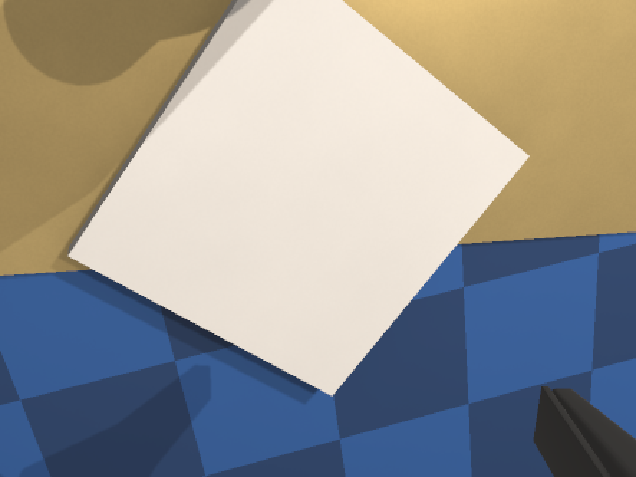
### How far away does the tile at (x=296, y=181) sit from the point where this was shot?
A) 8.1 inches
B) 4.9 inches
A

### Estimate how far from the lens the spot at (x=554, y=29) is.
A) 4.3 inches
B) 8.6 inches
B

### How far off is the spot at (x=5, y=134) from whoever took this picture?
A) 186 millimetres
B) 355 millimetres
A

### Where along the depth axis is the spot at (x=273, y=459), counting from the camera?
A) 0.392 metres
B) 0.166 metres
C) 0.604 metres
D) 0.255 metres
D

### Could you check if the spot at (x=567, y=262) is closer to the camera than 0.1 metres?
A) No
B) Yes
A

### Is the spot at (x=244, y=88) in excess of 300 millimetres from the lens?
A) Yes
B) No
B

